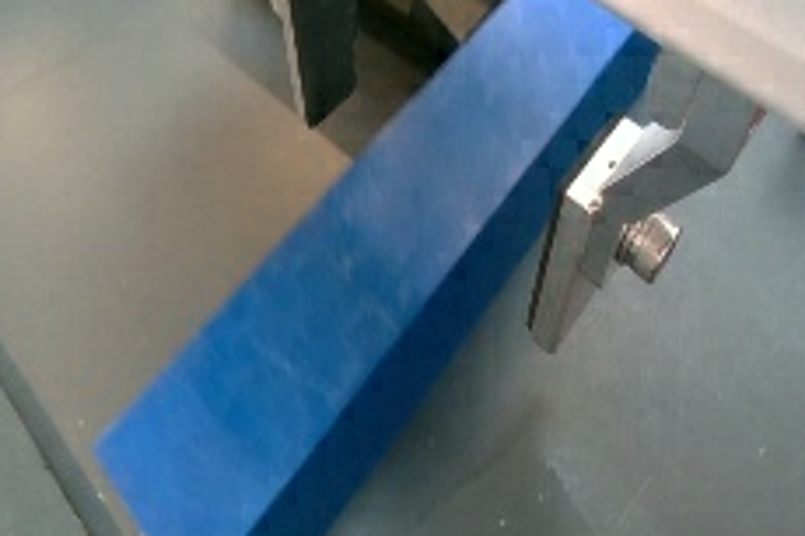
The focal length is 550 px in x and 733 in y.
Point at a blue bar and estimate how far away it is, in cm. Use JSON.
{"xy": [232, 464], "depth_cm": 11.4}
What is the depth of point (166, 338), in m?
0.172
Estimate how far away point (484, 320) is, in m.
0.169
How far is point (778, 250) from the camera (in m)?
0.174
